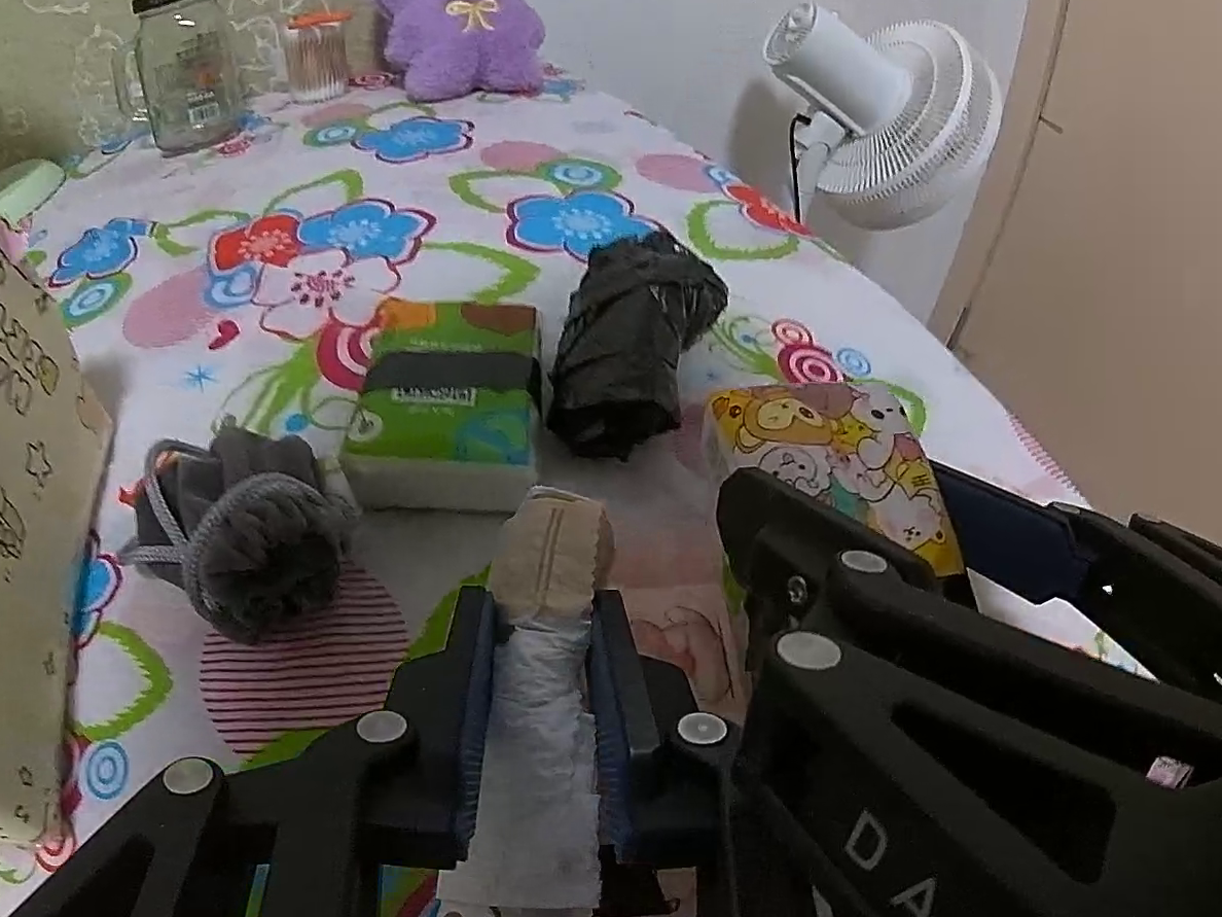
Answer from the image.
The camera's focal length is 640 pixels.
Question: Toward the green tissue pack located at (442, 431): does the pink printed cloth located at (219, 282) go closer to the camera or farther from the camera?
Answer: closer

Question: For moving the purple plush located at (465, 32) to the green tissue pack located at (442, 431), state the direction in the image: up or down.
Answer: down

Question: Camera directions only: what left/right, up/down and forward/back move takes the pink printed cloth located at (219, 282) to the purple plush located at (465, 32)? (Unit: millimeters) No need to be exact.
Answer: right: 97, up: 254, forward: 160

Question: is the green tissue pack located at (442, 431) less than 70 mm across
Write 1 for yes and 0 for no.
Answer: 1

